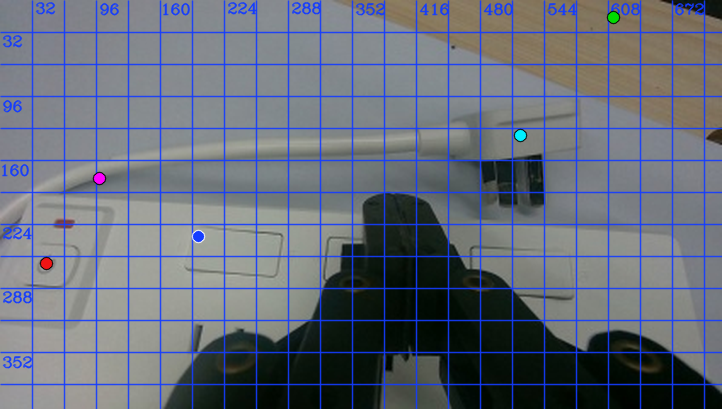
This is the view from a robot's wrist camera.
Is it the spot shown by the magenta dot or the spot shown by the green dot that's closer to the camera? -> the spot shown by the magenta dot
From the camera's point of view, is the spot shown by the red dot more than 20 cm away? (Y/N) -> N
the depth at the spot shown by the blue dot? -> 12.0 cm
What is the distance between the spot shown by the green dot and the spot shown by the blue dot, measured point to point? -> 24.0 cm
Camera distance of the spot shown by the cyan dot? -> 11.6 cm
